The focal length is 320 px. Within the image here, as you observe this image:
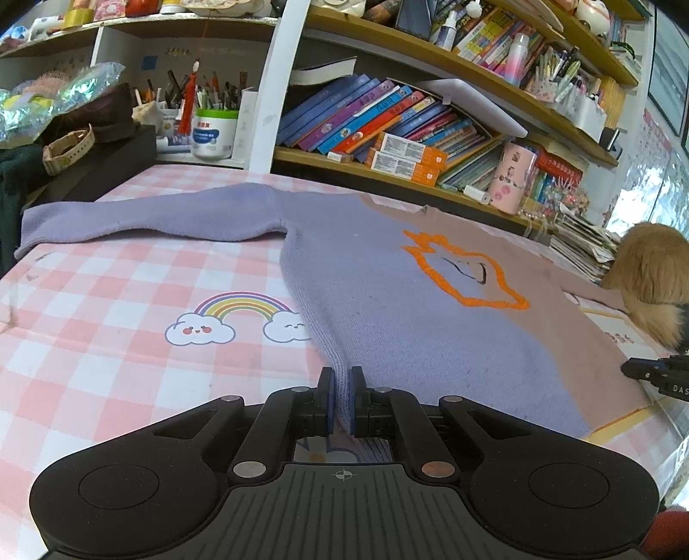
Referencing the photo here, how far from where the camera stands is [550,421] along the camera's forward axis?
0.168 meters

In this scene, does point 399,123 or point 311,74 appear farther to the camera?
point 399,123

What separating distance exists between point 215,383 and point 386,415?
0.325 ft

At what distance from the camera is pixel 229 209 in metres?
0.313

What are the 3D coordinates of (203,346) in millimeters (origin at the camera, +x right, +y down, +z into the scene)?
(-82, 28, 171)

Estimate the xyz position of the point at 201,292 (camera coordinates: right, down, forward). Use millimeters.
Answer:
(-101, -3, 211)

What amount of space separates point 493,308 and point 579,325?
141 millimetres

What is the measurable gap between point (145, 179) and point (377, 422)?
18.72 inches

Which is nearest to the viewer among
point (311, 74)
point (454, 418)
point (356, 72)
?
point (454, 418)

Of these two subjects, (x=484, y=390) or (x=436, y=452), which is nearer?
(x=436, y=452)

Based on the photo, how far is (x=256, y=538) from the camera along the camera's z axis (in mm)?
40

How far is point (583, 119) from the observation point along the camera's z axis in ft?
1.782

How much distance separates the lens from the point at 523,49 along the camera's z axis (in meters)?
0.483

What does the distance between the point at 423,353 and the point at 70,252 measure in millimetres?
300

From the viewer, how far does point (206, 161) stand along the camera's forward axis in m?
0.555

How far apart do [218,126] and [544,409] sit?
2.135ft

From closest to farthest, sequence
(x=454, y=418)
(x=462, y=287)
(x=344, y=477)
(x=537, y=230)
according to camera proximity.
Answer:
1. (x=344, y=477)
2. (x=454, y=418)
3. (x=462, y=287)
4. (x=537, y=230)

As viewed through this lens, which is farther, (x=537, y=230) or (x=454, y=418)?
(x=537, y=230)

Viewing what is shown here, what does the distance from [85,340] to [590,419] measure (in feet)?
1.138

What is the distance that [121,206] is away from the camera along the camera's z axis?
0.877 feet

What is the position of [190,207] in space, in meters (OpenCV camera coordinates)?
(-0.160, -0.092, 0.295)

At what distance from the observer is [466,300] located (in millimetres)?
286

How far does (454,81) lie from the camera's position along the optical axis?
1.558ft
